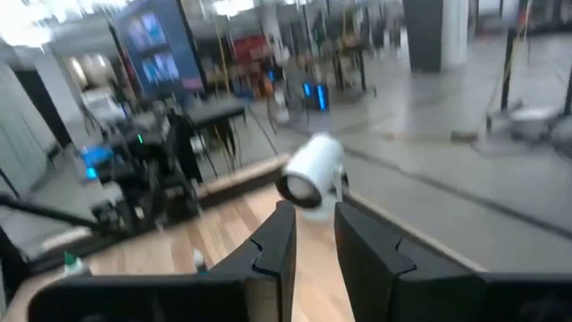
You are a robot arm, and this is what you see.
Question: Range to the spot at pixel column 173, row 150 in centimeters? Round it. Format: JSON
Answer: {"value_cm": 79}

Question: Is the spot at pixel column 44, row 87 out past 200 cm from the camera? Format: JSON
Answer: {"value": true}

Question: How far back from the lens is the spot at pixel column 464, row 175 in centimeters? Round it. Format: JSON
Answer: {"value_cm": 235}

Question: camera to the spot at pixel column 475, row 103 distance pls
Answer in centimeters. Round it. Format: JSON
Answer: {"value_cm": 377}

Question: Is the gap between the camera and the spot at pixel column 284, row 278 smaller than 3 cm? Format: JSON
Answer: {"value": false}

Question: What distance is the spot at pixel column 241, row 72 from the camera at in centimeters? Round it. Format: JSON
Answer: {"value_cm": 455}

